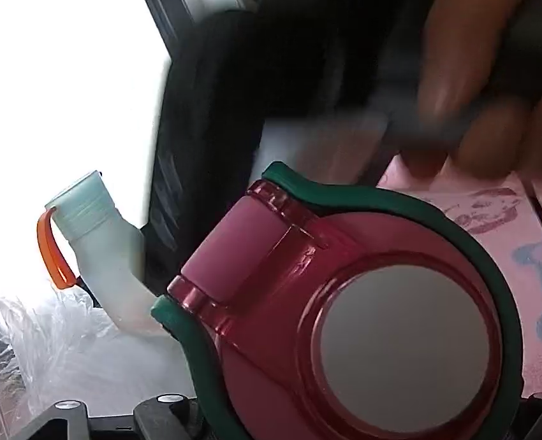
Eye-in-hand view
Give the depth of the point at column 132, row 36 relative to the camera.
It's about 62.6 cm away.

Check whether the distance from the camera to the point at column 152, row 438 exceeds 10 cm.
no

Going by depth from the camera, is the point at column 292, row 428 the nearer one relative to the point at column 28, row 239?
yes

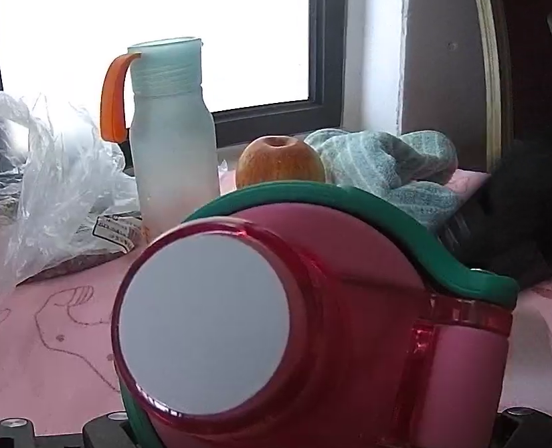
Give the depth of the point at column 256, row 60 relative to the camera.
It's about 63.4 cm away.

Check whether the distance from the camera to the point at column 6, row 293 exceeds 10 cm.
yes

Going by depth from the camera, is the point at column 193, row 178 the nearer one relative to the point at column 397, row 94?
yes

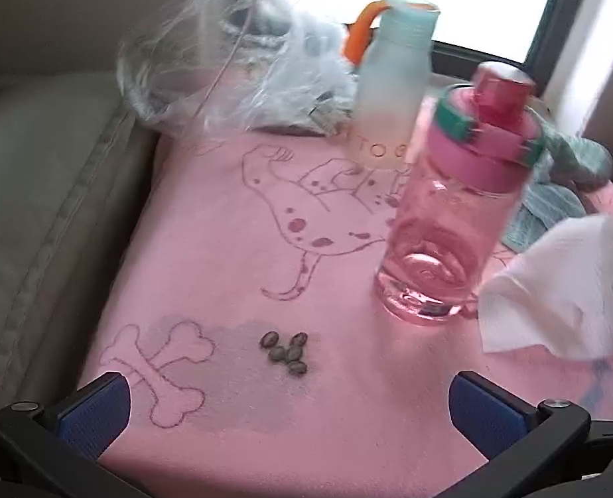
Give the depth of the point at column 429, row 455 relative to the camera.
It's about 27.8 cm away.

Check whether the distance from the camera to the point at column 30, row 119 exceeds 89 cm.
no

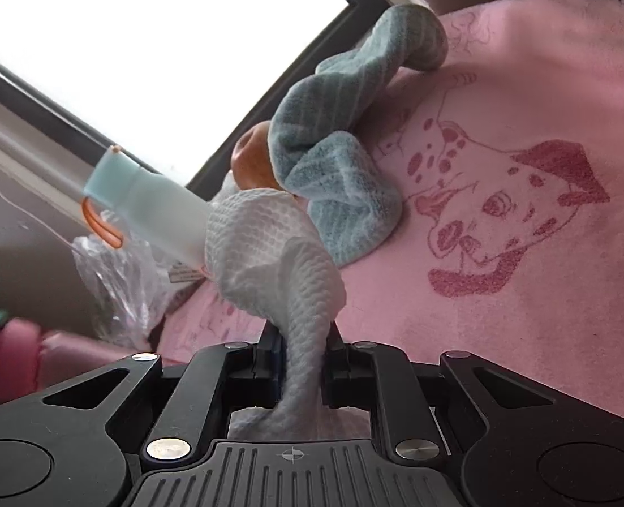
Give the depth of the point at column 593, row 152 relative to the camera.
It's about 15.1 cm away.

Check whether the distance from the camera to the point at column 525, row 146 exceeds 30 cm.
no

